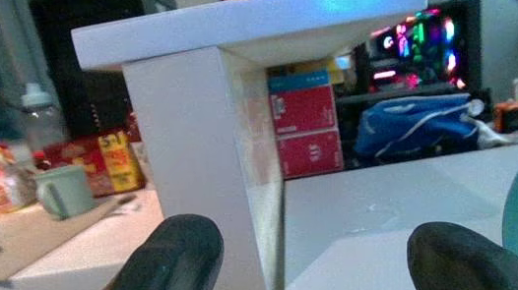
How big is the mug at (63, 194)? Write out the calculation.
True size ≈ 8.4 cm
Endpoints: (55, 168), (71, 215)
Apparent size = √((71 − 55)² + (215 − 168)²) = 50 px
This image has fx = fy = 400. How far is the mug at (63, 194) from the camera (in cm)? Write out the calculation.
Distance from the camera = focal length × true size / apparent size = 400 × 8.4 / 50 = 67.2 cm
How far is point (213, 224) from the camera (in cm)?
10.0
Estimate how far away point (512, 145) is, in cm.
92.4
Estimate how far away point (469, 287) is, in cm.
7.5
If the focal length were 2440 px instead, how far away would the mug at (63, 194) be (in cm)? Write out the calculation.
Distance from the camera = focal length × true size / apparent size = 2440 × 8.4 / 50 = 409.9 cm
